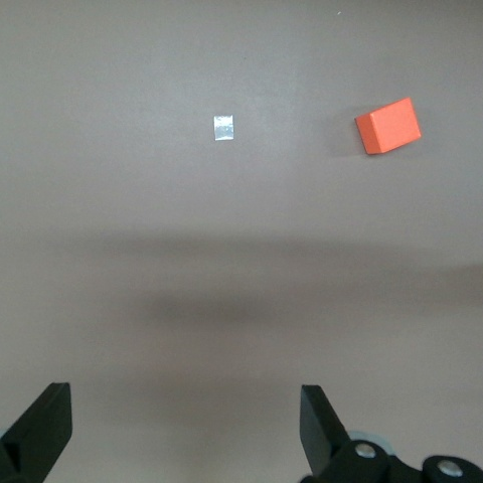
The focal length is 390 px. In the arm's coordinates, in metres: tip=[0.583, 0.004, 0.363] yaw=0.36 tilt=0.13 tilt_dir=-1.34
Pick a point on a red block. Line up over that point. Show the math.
Red block: at (390, 126)
Where the gripper would land: (208, 231)
Gap right in the image ≈ 0.217 m
Gap up in the image ≈ 0.130 m
Image right, in the arm's axes = (cos(yaw), sin(yaw)) = (cos(0.36), sin(0.36)) = (0.936, 0.352)
Image up, in the arm's axes = (-sin(yaw), cos(yaw)) = (-0.352, 0.936)
Move = gap right × image right + gap up × image up = 0.217 × (0.936, 0.352) + 0.130 × (-0.352, 0.936) = (0.157, 0.198) m
Target = tip + move = (0.583, 0.004) + (0.157, 0.198) = (0.740, 0.202) m
Length of the move = √(0.157² + 0.198²) = 0.253 m
Already lined up (within 0.02 m)? 0.253 ≥ 0.02, so no
